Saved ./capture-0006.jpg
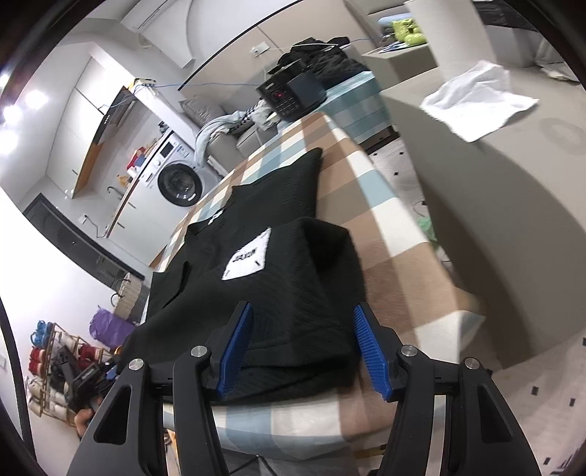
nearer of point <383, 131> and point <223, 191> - point <223, 191>
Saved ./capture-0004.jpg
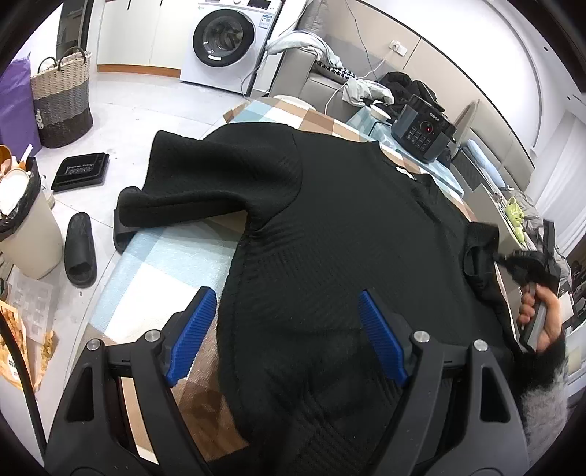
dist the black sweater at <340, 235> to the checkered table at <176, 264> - 0.18 m
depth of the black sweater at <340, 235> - 0.26 m
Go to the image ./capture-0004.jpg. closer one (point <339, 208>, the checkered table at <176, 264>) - the checkered table at <176, 264>
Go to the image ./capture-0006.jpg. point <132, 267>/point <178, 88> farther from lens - point <132, 267>
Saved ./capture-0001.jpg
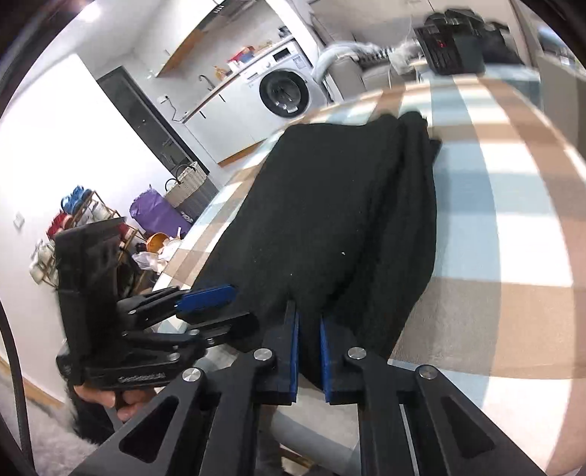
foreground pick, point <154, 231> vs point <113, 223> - point <113, 223>
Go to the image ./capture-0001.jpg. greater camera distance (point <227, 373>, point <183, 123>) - point <183, 123>
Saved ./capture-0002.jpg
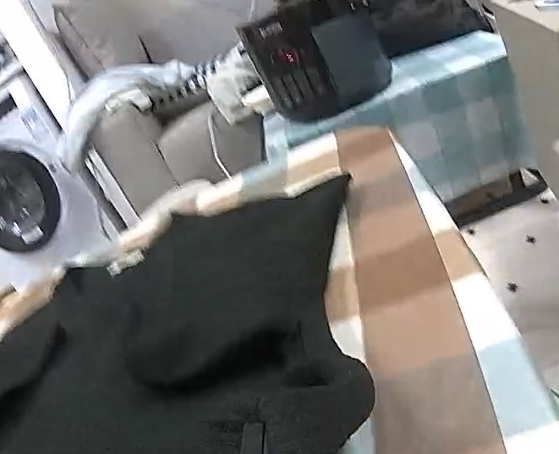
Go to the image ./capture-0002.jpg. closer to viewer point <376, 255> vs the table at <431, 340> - the table at <431, 340>
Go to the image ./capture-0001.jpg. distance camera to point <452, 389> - 0.05 m
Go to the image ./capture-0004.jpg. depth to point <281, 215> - 0.25 m
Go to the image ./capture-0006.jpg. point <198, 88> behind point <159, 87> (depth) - 0.49 m
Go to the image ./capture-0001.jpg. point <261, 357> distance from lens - 0.08 m
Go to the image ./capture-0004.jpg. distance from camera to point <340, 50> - 1.87 m
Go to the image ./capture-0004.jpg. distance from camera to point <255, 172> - 0.26 m
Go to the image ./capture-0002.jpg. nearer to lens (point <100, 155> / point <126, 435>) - point <126, 435>
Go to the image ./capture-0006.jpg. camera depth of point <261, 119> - 1.67 m
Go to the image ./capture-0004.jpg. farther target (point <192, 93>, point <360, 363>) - point <192, 93>
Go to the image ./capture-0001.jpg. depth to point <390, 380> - 0.07 m
